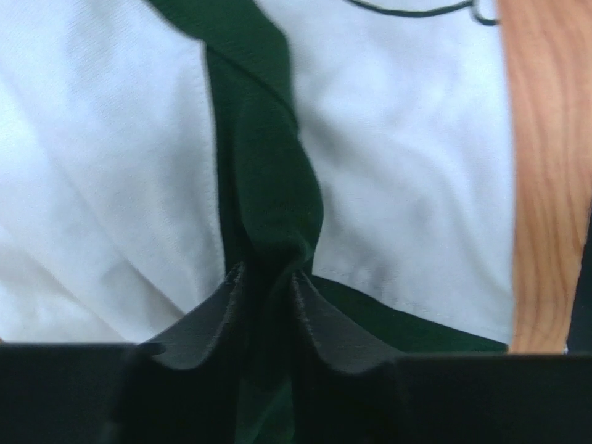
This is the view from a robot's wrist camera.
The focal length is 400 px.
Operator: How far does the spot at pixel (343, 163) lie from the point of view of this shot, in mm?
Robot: around 161 millimetres
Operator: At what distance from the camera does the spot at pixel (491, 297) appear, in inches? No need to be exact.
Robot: around 7 inches
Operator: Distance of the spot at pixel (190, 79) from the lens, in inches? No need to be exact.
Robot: around 6 inches
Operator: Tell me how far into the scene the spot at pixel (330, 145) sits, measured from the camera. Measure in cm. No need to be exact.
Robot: around 16 centimetres
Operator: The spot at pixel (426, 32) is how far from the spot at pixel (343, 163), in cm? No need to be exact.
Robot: around 5 centimetres
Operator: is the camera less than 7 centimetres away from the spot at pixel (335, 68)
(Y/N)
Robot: N
